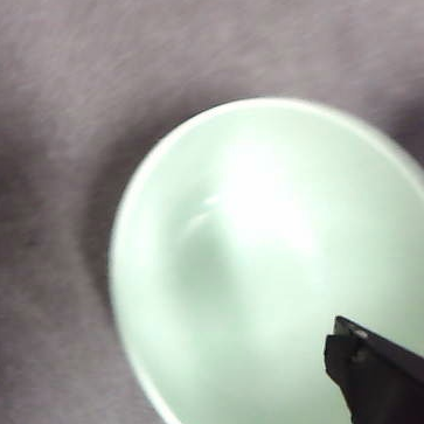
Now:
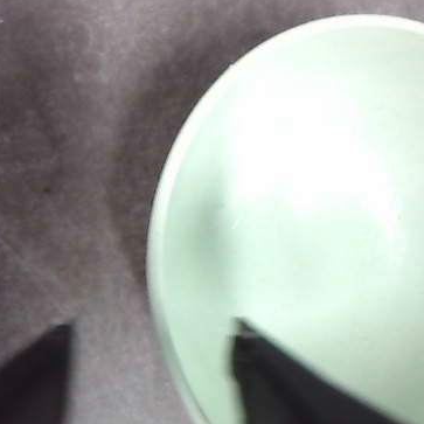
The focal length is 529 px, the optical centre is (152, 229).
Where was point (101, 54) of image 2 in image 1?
[68, 137]
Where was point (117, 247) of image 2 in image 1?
[91, 286]
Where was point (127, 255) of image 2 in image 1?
[100, 292]
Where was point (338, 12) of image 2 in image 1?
[252, 96]
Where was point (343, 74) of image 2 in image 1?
[254, 138]
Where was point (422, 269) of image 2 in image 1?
[340, 287]
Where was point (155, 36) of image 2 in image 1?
[111, 121]
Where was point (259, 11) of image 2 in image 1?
[191, 99]
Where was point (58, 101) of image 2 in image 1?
[37, 173]
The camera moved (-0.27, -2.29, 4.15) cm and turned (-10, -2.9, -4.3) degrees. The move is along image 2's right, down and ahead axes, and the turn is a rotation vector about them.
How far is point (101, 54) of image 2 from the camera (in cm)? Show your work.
In image 1: (68, 137)
Lens distortion: small
Without the rotation = (68, 137) rotated by (10, 2.9, 4.3) degrees = (103, 33)
Parallax in y = 33 − 54 = -21 px
Pixels from centre = 33 − 229 = -196 px
Depth = (focal length × move down − pixels from centre × move ahead) / parallax = (529 × (-2.29) − (-196) × 4.15) / (-21) = (-1211.41 − (-813.4)) / (-21) = -398.01 / (-21) = 19.0 cm
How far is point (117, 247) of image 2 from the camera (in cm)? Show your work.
In image 1: (91, 286)
Lens distortion: small
Without the rotation = (91, 286) rotated by (10, 2.9, 4.3) degrees = (118, 190)
Parallax in y = 190 − 247 = -57 px
Pixels from centre = 190 − 229 = -39 px
Depth = (focal length × move down − pixels from centre × move ahead) / parallax = (529 × (-2.29) − (-39) × 4.15) / (-57) = (-1211.41 − (-161.85)) / (-57) = -1049.56 / (-57) = 18.4 cm
